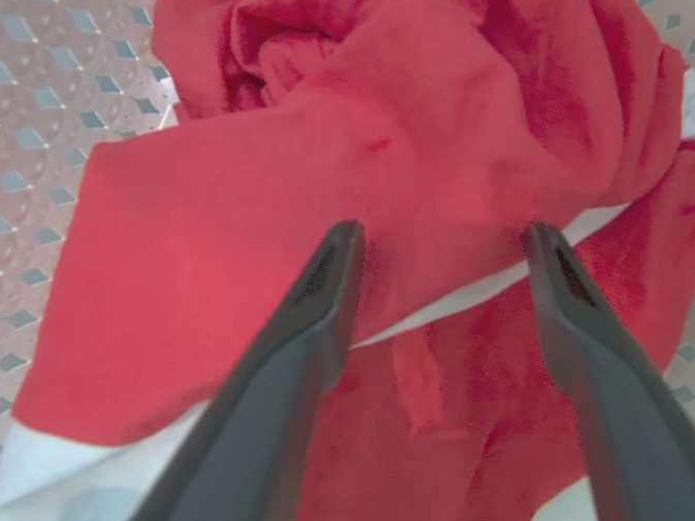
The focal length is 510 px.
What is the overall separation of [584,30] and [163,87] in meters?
0.135

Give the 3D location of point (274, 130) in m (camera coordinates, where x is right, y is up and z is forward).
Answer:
(-0.016, 0.029, 0.115)

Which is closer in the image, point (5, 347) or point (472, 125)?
point (472, 125)

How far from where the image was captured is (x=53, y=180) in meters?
0.154

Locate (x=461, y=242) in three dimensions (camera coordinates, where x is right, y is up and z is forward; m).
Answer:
(0.024, 0.004, 0.105)

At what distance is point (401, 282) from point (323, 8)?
0.070 metres

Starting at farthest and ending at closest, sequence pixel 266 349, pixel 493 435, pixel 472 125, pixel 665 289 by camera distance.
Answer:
1. pixel 493 435
2. pixel 665 289
3. pixel 472 125
4. pixel 266 349

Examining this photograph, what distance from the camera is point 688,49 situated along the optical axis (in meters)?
0.138

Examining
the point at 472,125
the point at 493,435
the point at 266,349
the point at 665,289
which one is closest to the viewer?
the point at 266,349

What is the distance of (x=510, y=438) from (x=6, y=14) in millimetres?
177

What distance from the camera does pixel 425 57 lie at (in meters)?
0.104

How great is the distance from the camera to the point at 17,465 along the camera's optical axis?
115mm

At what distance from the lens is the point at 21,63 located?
136 mm

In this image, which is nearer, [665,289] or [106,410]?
[106,410]

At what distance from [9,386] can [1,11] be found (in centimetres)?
9.8

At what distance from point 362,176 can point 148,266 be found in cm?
5.0

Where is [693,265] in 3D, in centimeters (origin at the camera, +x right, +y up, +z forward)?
(10.3, -0.2, 13.9)

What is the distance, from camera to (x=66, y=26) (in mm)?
142

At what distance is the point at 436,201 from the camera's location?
106mm

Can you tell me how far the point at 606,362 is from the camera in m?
0.072

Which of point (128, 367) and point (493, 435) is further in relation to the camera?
point (493, 435)

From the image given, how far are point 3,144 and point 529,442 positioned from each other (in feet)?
0.546

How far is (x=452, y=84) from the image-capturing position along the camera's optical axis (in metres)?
0.103
